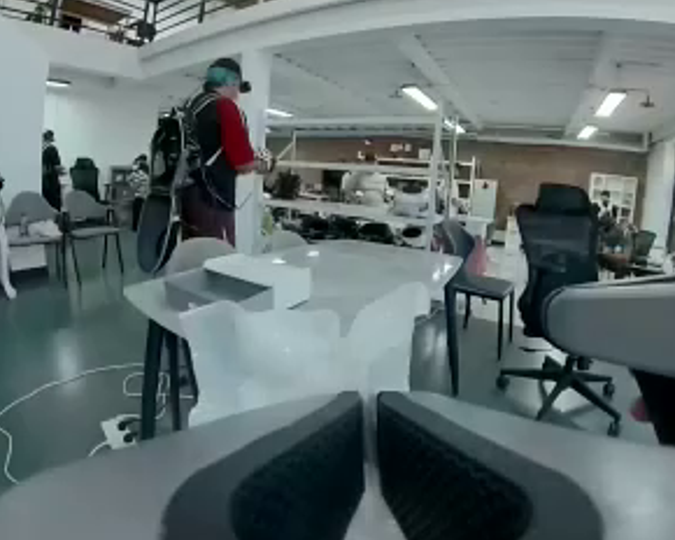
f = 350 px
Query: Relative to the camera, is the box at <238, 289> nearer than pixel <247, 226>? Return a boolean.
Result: true
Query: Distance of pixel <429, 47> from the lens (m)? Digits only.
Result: 3.338
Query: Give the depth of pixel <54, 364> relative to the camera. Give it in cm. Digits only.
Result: 170.3
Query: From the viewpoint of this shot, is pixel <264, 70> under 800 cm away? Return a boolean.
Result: true
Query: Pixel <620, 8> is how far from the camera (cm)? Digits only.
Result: 158.7
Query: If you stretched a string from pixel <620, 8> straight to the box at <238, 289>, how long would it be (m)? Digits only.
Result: 2.968
